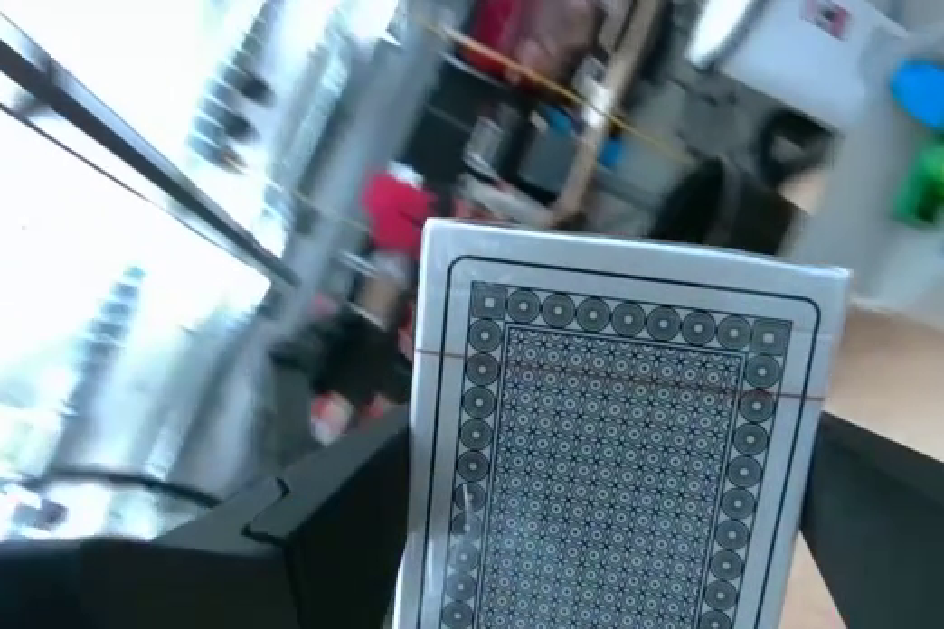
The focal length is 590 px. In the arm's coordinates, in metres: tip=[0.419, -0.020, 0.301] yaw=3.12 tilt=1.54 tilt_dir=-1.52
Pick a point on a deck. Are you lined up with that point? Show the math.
Deck: pixel (624, 460)
Spot straight below the gripper: right of the image
Error right in the image: about 0.002 m
Error up in the image: about -0.012 m
Image right, in the arm's axes = (cos(yaw), sin(yaw)) = (cos(3.12), sin(3.12)) = (-1.000, 0.022)
Image up, in the arm's axes = (-sin(yaw), cos(yaw)) = (-0.022, -1.000)
Move = error right * image right + error up * image up = 0.002 * (-1.000, 0.022) + (-0.012) * (-0.022, -1.000) = (-0.002, 0.012) m
Goal = tip + move = (0.419, -0.020) + (-0.002, 0.012) = (0.417, -0.008) m
Length of the move = sqrt((-0.002)^2 + 0.012^2) = 0.012 m
Lined up (within 0.02 m)? 0.012 < 0.02, so yes
